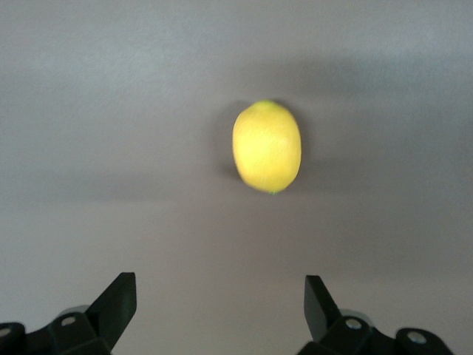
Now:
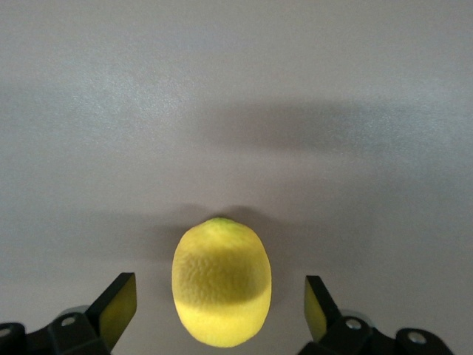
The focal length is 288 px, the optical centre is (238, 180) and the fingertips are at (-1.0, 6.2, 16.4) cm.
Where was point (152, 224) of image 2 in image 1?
[209, 113]
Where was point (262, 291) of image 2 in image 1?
[295, 146]
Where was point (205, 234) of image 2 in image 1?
[255, 110]
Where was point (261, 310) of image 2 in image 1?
[295, 160]
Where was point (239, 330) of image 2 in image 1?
[282, 173]
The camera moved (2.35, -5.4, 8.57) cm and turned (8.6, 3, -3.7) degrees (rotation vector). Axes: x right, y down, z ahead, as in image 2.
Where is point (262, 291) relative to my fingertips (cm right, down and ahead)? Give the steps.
In image 1: (295, 146)
Lens distortion: small
With the camera's turn undone = (295, 146) rotated by (-8.6, -3, 3.7) degrees = (280, 193)
Shift in y = 193 - 291 = -98 px
Pixels from centre = 193 - 180 = 13 px
Depth = (focal length * move down - pixels from centre * move ahead) / shift = (288 * (-5.4) - 13 * 8.57) / (-98) = (-1555.2 - 111.41) / (-98) = -1666.61 / (-98) = 17.0 cm
Right of the camera = (x - centre x) * depth / focal length = (262 - 238) * 17.0 / 288 = 1.4 cm
Down from the camera = (y - centre y) * depth / focal length = (291 - 180) * 17.0 / 288 = 6.6 cm
Offset = (right, down, depth) - fingertips = (1.4, 6.6, 17.0) - (-1.0, 6.2, 16.4) = (2.4, 0.4, 0.6) cm
Between the fingers? maybe
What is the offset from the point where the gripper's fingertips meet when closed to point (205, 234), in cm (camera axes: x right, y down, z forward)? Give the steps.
In image 1: (255, 110)
Lens distortion: small
With the camera's turn undone = (255, 110) rotated by (-8.6, -3, 3.7) degrees = (243, 155)
Shift in y = 155 - 234 = -79 px
Pixels from centre = 155 - 180 = -25 px
Depth = (focal length * move down - pixels from centre * move ahead) / shift = (288 * (-5.4) - (-25) * 8.57) / (-79) = (-1555.2 - (-214.25)) / (-79) = -1340.95 / (-79) = 17.0 cm
Right of the camera = (x - centre x) * depth / focal length = (205 - 238) * 17.0 / 288 = -1.9 cm
Down from the camera = (y - centre y) * depth / focal length = (234 - 180) * 17.0 / 288 = 3.2 cm
Offset = (right, down, depth) - fingertips = (-1.9, 3.2, 17.0) - (-1.0, 6.2, 16.4) = (-0.9, -3.0, 0.6) cm
Between the fingers? no
